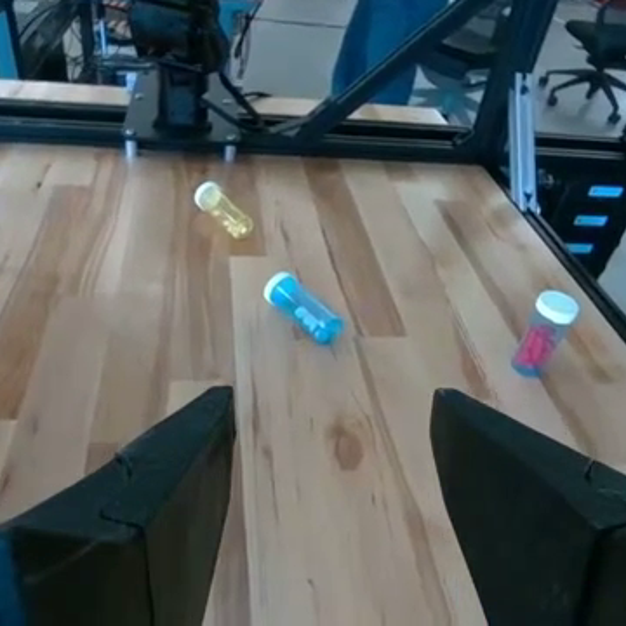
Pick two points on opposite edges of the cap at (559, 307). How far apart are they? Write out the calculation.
Real size ≈ 2.8 cm
Edge pixels: (539, 294), (575, 318)
Size in the image = √((575 - 539)² + (318 - 294)²) = 43 px
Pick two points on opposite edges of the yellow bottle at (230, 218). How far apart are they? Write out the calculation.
Real size ≈ 6.8 cm
Edge pixels: (199, 186), (248, 236)
Size in the image = √((248 - 199)² + (236 - 186)²) = 70 px
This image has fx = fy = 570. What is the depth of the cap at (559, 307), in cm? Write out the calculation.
Depth = focal length · real size / size in the image = 570 · 2.8 / 43 = 37.1 cm
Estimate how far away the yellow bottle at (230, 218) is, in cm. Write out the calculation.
Depth = focal length · real size / size in the image = 570 · 6.8 / 70 = 55.4 cm
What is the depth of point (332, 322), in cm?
41.1
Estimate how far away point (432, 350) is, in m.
0.425
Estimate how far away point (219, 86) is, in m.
0.660
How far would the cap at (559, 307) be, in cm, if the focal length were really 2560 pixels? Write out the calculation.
Depth = focal length · real size / size in the image = 2560 · 2.8 / 43 = 166.7 cm
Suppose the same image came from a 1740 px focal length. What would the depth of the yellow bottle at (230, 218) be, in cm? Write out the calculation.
Depth = focal length · real size / size in the image = 1740 · 6.8 / 70 = 169.0 cm
